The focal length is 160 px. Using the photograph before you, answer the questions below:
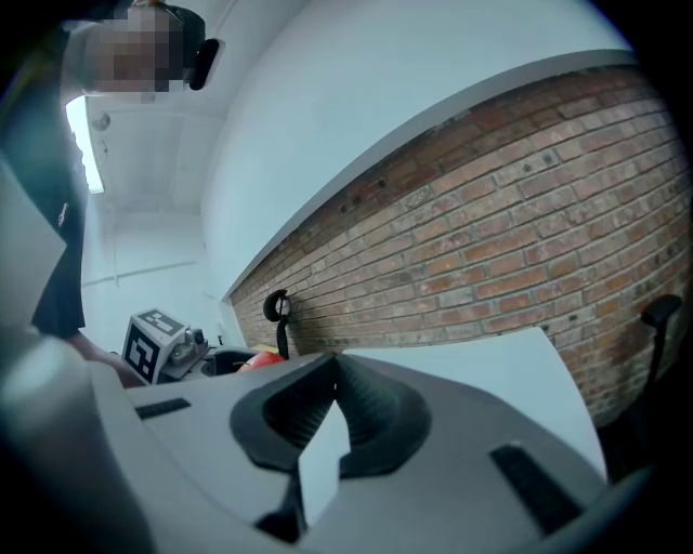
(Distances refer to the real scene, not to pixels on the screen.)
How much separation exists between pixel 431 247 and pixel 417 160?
0.29 m

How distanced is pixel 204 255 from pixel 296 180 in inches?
92.63

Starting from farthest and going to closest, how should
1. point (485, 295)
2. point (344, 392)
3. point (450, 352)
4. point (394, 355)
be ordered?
point (394, 355) → point (450, 352) → point (485, 295) → point (344, 392)

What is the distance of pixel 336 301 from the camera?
2.536ft

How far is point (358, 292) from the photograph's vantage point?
26.89 inches

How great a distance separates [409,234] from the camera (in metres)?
0.52

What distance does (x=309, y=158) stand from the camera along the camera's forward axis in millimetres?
541

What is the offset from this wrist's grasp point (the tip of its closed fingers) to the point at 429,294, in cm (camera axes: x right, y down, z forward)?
(28.3, 1.3, 40.3)

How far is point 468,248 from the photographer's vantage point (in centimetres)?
41.4

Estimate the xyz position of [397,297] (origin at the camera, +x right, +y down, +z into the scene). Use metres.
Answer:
(0.189, 0.081, 0.580)

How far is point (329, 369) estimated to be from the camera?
0.10m

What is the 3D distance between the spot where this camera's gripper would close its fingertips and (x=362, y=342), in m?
0.67

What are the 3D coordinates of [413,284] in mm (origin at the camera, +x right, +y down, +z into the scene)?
(229, 31, 539)

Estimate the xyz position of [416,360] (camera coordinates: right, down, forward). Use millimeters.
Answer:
(234, 287, 487)

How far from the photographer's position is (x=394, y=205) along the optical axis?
52.7 cm

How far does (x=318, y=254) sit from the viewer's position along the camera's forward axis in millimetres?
788

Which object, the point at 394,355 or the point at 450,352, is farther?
the point at 394,355

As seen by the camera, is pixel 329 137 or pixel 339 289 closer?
pixel 329 137

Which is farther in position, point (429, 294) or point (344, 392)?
point (429, 294)

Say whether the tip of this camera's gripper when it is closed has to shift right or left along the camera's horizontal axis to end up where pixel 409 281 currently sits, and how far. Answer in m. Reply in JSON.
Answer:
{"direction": "right", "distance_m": 0.227}

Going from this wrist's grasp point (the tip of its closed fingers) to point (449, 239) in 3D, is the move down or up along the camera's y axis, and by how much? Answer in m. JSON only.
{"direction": "up", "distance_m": 0.160}

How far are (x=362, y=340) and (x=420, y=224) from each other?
541 mm

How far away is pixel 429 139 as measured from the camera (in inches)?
15.87

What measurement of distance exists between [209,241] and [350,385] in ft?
8.31

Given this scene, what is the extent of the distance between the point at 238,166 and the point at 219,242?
0.88 m

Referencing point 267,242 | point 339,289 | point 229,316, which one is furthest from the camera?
point 229,316

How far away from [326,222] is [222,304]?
217.1cm
